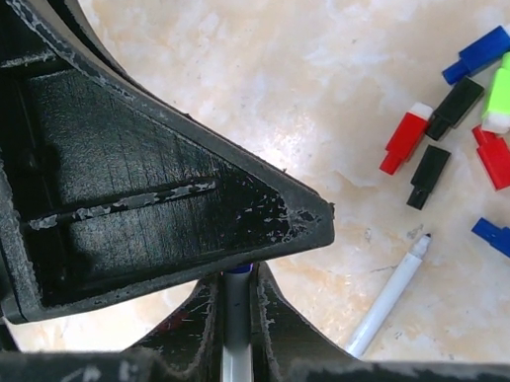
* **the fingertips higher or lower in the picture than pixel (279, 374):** higher
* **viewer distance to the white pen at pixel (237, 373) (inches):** 5
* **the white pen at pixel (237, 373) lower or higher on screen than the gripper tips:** lower
